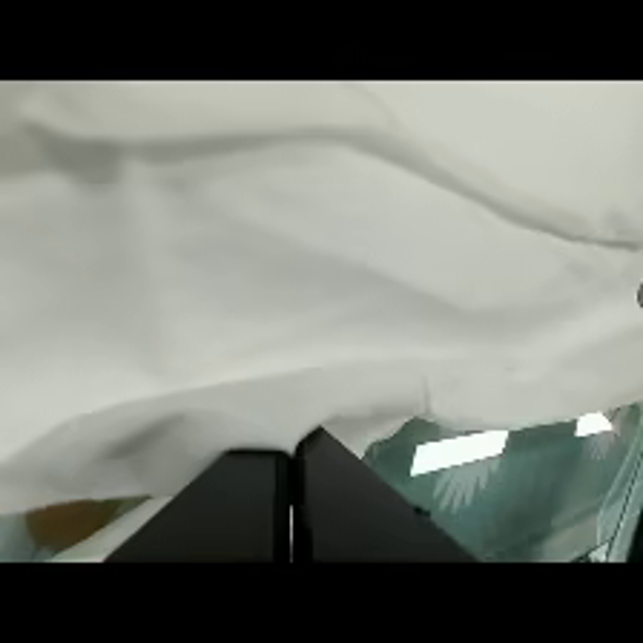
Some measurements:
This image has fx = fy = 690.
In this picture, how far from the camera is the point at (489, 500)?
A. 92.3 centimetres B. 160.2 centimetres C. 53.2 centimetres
C
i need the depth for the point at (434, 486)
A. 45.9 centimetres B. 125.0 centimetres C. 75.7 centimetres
A
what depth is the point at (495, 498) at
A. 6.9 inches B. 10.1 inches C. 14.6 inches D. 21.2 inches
D
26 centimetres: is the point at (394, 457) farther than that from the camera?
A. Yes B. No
A
